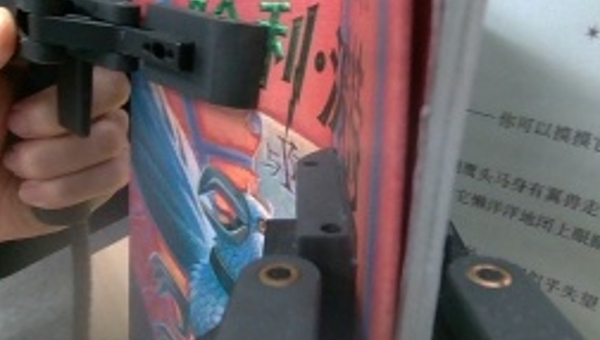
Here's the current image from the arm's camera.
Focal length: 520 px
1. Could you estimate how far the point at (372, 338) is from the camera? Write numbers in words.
seven centimetres
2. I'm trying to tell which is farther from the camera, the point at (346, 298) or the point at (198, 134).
the point at (198, 134)
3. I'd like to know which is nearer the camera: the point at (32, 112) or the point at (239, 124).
the point at (239, 124)
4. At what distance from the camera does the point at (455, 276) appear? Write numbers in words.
seven centimetres
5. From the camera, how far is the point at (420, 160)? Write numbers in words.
six centimetres
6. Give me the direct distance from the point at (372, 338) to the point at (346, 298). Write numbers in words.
one centimetre
